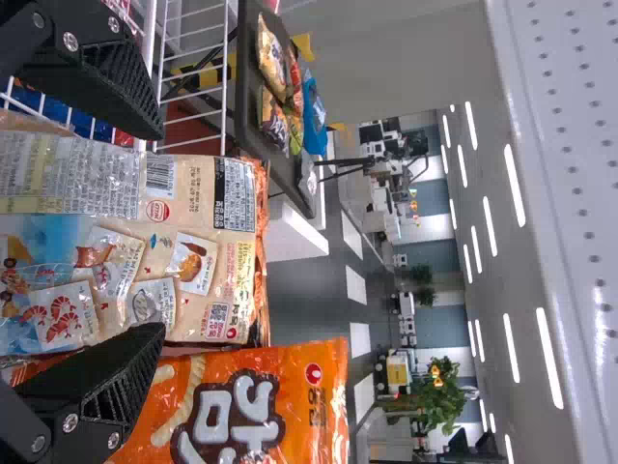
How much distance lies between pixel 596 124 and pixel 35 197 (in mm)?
369

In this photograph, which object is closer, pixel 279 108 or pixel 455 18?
pixel 279 108

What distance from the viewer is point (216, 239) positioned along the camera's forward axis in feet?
0.816

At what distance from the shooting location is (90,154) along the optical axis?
234 mm

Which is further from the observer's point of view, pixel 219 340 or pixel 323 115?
pixel 323 115

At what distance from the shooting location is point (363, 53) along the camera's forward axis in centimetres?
189.4

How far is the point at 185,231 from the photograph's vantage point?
243 millimetres

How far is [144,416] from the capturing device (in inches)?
9.30

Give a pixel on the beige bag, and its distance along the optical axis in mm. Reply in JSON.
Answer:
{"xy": [126, 232], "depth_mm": 229}

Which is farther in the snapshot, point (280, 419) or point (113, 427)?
point (280, 419)

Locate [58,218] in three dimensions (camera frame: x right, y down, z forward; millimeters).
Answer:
(-147, -6, 217)

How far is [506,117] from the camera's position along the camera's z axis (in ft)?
0.956

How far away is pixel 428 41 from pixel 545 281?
6.141ft

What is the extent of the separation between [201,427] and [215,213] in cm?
13.7

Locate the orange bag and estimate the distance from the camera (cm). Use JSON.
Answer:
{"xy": [252, 406], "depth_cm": 24.9}

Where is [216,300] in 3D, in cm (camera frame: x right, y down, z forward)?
(-6.2, 4.5, 24.4)

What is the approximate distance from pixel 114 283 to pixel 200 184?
0.267ft

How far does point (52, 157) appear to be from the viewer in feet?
0.743

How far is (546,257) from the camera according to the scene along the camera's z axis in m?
0.257
